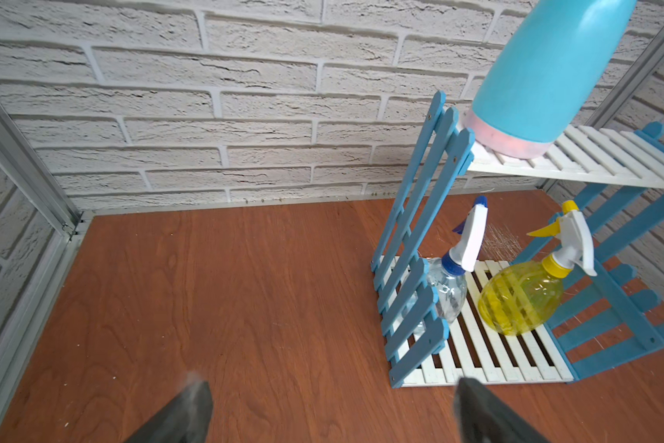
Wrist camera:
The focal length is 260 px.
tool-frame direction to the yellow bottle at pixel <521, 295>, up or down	down
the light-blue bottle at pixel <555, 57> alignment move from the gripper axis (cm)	right: 16.7, up: 11.5
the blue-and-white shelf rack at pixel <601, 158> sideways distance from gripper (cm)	right: 28.4
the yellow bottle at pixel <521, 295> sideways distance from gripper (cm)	right: 27.6
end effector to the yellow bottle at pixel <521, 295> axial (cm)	24.9
